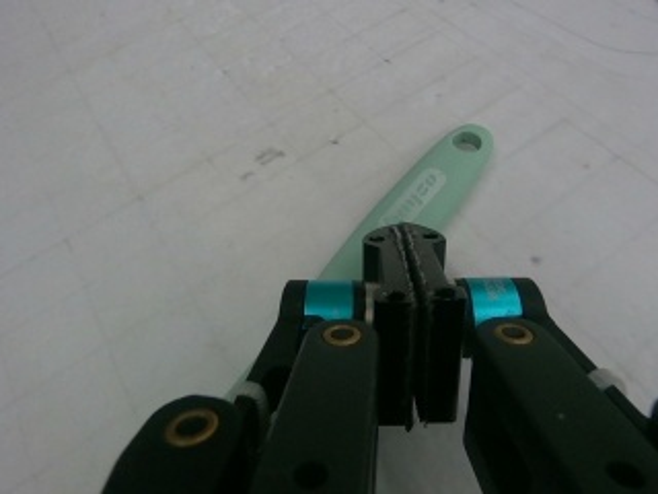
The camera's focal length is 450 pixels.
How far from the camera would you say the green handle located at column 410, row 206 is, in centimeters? I'd say 10.4 cm.
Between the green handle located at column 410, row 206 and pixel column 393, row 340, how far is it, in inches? About 1.6 in.
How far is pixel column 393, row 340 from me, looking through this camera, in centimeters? Somewhere near 7.3 cm.
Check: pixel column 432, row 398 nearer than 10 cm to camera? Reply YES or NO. YES
